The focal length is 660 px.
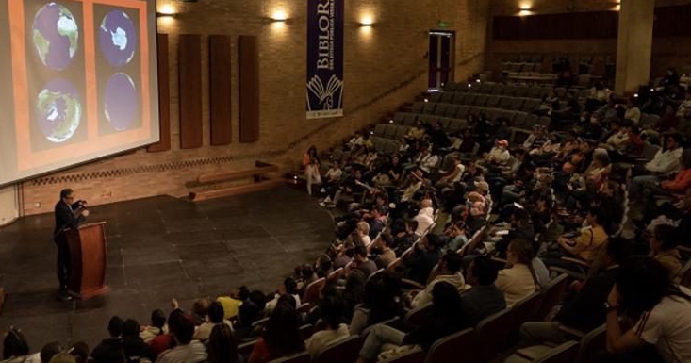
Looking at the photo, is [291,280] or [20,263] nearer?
[291,280]

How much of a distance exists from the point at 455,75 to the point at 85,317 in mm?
14352

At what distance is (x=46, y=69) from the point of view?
311 inches

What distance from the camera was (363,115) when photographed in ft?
54.6

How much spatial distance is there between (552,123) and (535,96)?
6.37ft

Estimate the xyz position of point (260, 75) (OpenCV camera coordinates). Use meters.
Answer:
(-1.86, -2.31, 14.26)

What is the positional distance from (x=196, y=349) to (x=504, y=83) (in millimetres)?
15627

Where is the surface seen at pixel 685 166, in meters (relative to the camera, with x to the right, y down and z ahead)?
(4.21, -0.19, 8.53)

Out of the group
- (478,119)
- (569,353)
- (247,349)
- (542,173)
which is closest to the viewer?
(569,353)

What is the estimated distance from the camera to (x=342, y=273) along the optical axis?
704 cm

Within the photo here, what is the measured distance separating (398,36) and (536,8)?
4.81 m

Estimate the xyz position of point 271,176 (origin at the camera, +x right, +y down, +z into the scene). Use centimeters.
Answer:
(-164, -11, 1460)

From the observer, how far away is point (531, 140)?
40.4 ft

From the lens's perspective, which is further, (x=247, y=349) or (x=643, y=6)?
(x=643, y=6)

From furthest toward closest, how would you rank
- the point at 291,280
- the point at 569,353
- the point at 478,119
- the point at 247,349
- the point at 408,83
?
the point at 408,83 > the point at 478,119 > the point at 291,280 > the point at 247,349 > the point at 569,353

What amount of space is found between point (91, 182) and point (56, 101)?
402 centimetres

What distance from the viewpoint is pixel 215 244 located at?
9.72 meters

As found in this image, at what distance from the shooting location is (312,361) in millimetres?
4017

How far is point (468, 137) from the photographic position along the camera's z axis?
1322 centimetres

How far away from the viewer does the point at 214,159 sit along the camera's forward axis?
45.1 feet

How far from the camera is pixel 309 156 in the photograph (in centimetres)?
1372

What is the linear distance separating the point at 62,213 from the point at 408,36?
11976 mm

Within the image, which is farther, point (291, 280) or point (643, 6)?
point (643, 6)
